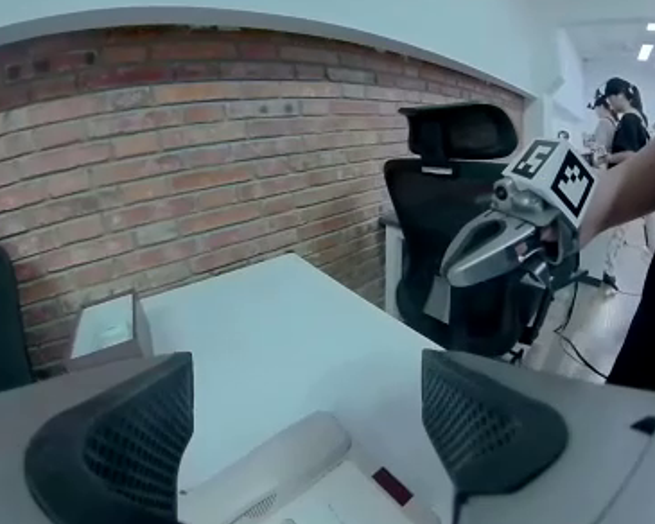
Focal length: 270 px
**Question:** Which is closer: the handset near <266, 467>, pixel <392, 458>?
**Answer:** the handset near <266, 467>

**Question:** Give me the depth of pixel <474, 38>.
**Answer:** 101.6 cm

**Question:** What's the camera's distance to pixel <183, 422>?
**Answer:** 7.7 cm

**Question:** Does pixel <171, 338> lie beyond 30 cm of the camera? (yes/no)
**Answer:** yes

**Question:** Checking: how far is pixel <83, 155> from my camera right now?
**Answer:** 47.3 cm

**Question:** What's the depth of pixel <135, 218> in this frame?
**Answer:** 59.9 cm

